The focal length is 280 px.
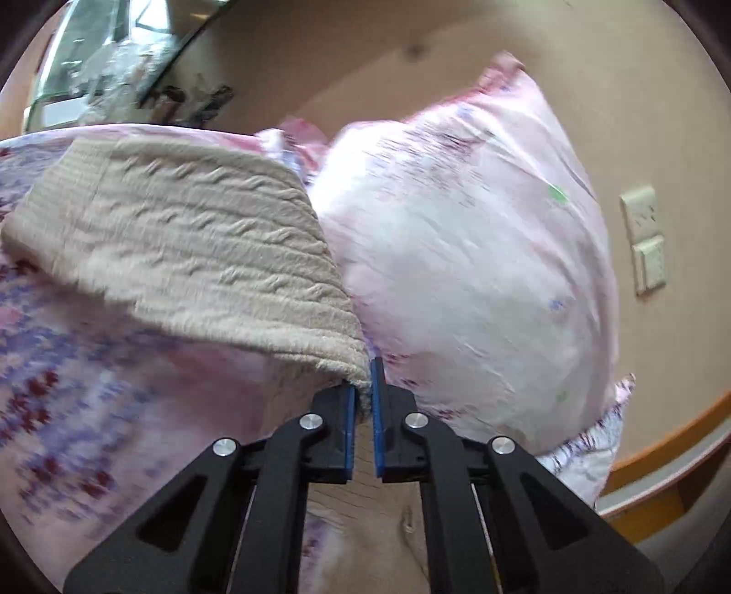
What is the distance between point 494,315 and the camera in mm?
251

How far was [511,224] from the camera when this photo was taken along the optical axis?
0.24m

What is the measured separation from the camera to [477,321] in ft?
0.83

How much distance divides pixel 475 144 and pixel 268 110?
1.240 ft

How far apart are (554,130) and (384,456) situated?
0.35 metres

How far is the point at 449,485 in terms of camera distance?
0.05m

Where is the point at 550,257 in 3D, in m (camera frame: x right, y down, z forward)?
(0.189, -0.041, 0.236)

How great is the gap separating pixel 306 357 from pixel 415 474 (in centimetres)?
5.1

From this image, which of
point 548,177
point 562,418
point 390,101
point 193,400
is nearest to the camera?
point 193,400

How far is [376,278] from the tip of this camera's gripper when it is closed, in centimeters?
14.2

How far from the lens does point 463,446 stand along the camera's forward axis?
0.210 feet

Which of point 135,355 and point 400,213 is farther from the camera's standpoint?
point 400,213

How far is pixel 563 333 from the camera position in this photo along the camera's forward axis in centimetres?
25.2

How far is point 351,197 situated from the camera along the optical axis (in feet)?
0.84

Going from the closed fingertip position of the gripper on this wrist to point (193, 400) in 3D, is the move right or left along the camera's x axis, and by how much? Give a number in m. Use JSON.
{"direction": "left", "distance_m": 0.093}

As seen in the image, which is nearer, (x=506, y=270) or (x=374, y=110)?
(x=506, y=270)

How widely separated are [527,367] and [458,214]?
0.18m

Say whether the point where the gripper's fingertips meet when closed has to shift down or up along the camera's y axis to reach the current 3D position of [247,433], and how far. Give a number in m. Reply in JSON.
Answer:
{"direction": "down", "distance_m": 0.047}

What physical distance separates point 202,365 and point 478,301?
232 mm

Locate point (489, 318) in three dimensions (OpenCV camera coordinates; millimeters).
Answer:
(121, 19, 252)

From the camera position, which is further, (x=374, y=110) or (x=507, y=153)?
(x=374, y=110)

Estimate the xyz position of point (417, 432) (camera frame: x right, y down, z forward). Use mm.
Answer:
(15, 37, 70)

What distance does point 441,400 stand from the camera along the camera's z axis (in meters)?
0.30

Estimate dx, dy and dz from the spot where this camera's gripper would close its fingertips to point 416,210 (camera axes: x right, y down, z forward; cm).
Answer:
(4.8, -11.5, 11.4)

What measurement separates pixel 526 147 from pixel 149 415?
14.85 inches

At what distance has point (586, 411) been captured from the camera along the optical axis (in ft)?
1.00

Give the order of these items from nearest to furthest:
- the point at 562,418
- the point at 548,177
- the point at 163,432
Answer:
1. the point at 163,432
2. the point at 548,177
3. the point at 562,418
